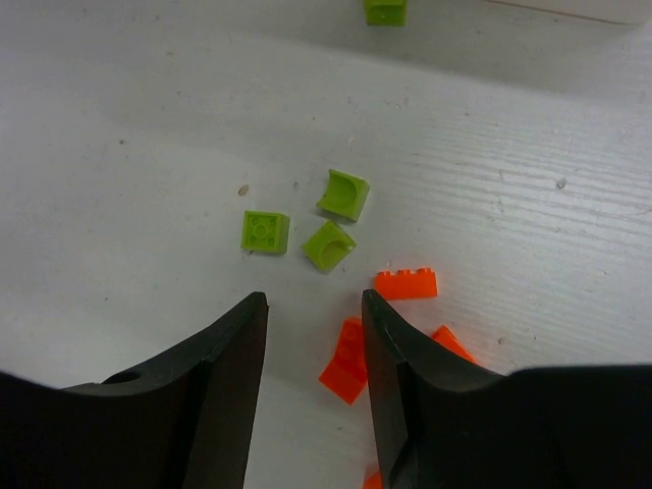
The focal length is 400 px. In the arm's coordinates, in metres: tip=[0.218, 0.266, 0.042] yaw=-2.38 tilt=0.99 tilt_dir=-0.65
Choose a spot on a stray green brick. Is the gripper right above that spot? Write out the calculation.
Stray green brick: pixel (347, 191)
Where the gripper would land: (328, 297)
Error right in the image ≈ 0.012 m
Error up in the image ≈ 0.043 m
Image right, in the arm's axes = (cos(yaw), sin(yaw)) = (cos(-2.38), sin(-2.38)) = (-0.724, -0.690)
Image up, in the arm's axes = (-sin(yaw), cos(yaw)) = (0.690, -0.724)
Move = error right · image right + error up · image up = 0.012 · (-0.724, -0.690) + 0.043 · (0.690, -0.724) = (0.021, -0.039) m
Target = tip + move = (0.218, 0.266) + (0.021, -0.039) = (0.239, 0.227) m
Distance to move = √(0.021² + (-0.039)²) = 0.044 m
Lined up (within 0.02 m)? 0.044 ≥ 0.02, so no
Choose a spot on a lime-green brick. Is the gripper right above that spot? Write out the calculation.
Lime-green brick: pixel (266, 229)
Where the gripper would land: (328, 297)
Error right in the image ≈ -0.023 m
Error up in the image ≈ 0.028 m
Image right, in the arm's axes = (cos(yaw), sin(yaw)) = (cos(-2.38), sin(-2.38)) = (-0.724, -0.690)
Image up, in the arm's axes = (-sin(yaw), cos(yaw)) = (0.690, -0.724)
Move = error right · image right + error up · image up = -0.023 · (-0.724, -0.690) + 0.028 · (0.690, -0.724) = (0.036, -0.004) m
Target = tip + move = (0.218, 0.266) + (0.036, -0.004) = (0.254, 0.262) m
Distance to move = √(0.036² + (-0.004)²) = 0.036 m
Lined up (within 0.02 m)? 0.036 ≥ 0.02, so no
